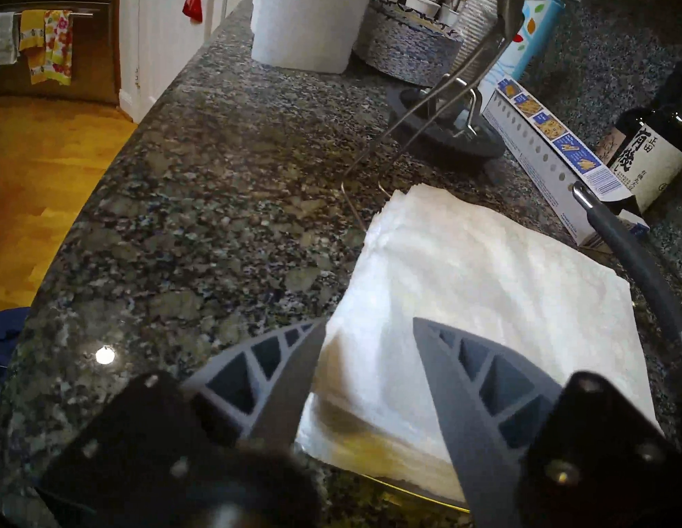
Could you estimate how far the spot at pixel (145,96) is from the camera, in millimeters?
1516
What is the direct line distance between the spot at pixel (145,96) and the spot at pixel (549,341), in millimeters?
1938
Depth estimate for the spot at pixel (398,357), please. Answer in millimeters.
123
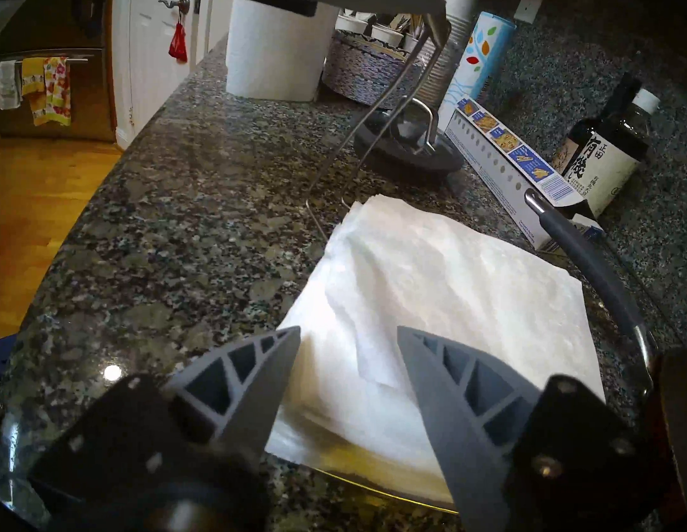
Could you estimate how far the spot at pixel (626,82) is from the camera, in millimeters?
309
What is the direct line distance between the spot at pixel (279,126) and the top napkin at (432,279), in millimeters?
302
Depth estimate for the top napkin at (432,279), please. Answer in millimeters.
173
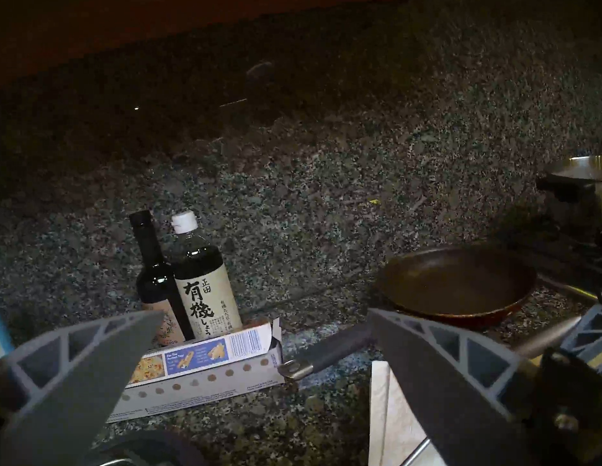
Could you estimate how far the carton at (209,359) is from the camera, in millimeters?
320
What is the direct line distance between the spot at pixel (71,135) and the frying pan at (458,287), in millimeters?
599
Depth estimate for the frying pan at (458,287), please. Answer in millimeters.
450
